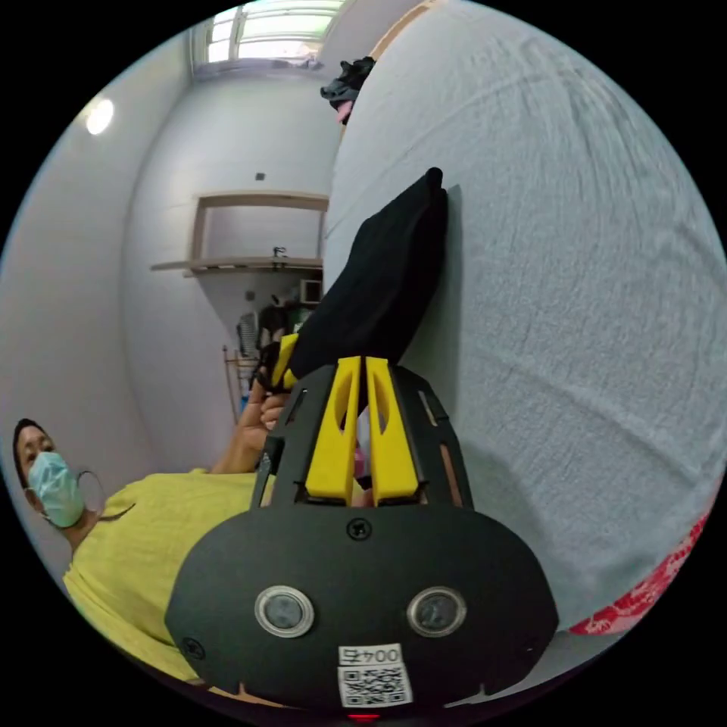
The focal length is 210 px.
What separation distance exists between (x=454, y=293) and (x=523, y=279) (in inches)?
3.45

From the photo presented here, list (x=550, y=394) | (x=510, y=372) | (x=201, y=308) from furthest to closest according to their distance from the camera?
(x=201, y=308) → (x=510, y=372) → (x=550, y=394)

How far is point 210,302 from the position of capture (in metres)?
2.194

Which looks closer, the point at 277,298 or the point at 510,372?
the point at 510,372

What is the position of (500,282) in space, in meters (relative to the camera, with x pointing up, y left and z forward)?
(0.081, -0.130, 0.165)

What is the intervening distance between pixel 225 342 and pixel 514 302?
298.6 centimetres

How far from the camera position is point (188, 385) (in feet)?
7.578

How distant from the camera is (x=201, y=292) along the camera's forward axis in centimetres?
210.3

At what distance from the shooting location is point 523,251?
0.136 meters

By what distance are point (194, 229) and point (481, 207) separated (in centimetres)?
317.0

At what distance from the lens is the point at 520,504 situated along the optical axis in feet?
0.462

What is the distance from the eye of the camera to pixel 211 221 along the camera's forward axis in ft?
6.667

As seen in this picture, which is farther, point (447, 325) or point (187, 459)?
point (187, 459)

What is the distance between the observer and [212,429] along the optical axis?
259.4 cm

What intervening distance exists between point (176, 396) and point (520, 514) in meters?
3.502

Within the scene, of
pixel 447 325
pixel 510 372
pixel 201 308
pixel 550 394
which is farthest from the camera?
pixel 201 308

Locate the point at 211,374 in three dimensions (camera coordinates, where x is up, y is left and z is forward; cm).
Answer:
(-7.9, 205.9, 243.2)

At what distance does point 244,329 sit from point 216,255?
1264mm

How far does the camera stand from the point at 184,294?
200.8 cm

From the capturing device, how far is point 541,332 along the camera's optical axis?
0.134 metres

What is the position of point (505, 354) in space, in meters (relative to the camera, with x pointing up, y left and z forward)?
(0.013, -0.132, 0.170)

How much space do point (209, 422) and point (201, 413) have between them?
17.8cm

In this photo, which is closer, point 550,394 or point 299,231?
point 550,394
